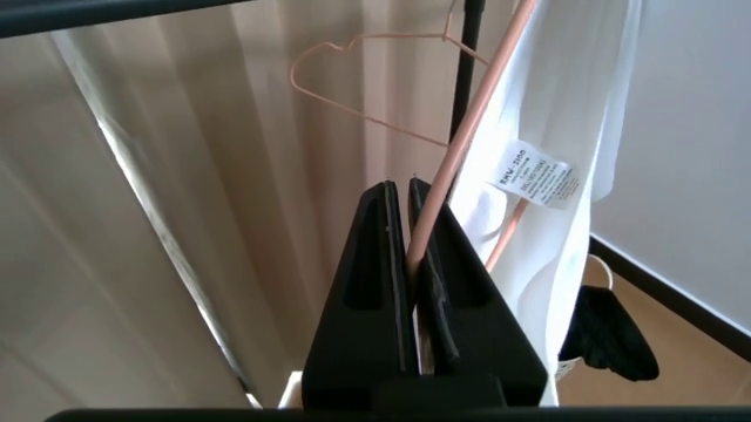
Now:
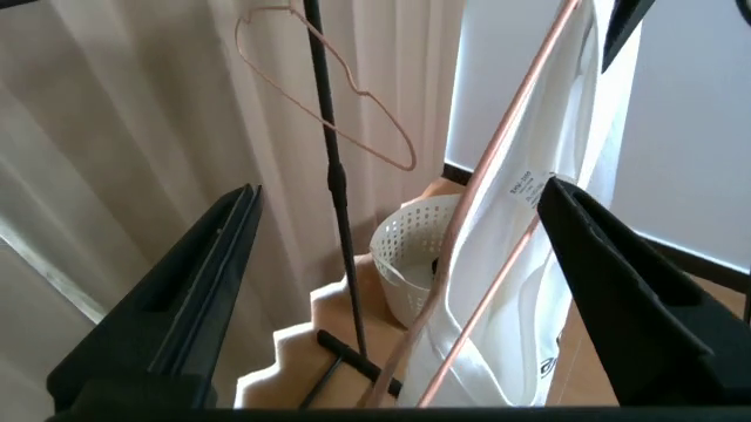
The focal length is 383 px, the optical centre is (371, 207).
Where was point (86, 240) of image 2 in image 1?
[199, 213]
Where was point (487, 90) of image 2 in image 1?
[628, 147]
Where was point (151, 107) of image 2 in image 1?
[286, 104]
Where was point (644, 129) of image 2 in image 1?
out of view
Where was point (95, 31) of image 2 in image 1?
[257, 27]
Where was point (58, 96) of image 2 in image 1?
[211, 81]
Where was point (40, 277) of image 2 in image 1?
[156, 237]
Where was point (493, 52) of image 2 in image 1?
[647, 106]
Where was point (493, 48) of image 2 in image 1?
[649, 102]
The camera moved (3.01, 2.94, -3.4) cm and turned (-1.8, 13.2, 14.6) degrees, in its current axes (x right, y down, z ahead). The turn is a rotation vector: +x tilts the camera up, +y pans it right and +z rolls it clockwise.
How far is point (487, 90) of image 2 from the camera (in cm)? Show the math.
Match in image 1: (628, 147)
Lens distortion: small
Without the rotation = (628, 147) rotated by (1.8, -13.2, -14.6) degrees = (496, 96)
Disparity in x = 496 − 487 = 9 px, too small to triangulate
Estimated depth ≈ 145.7 cm
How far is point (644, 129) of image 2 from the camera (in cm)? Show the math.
Match in image 1: out of view, so can't triangulate
Estimated depth ≈ 120.4 cm
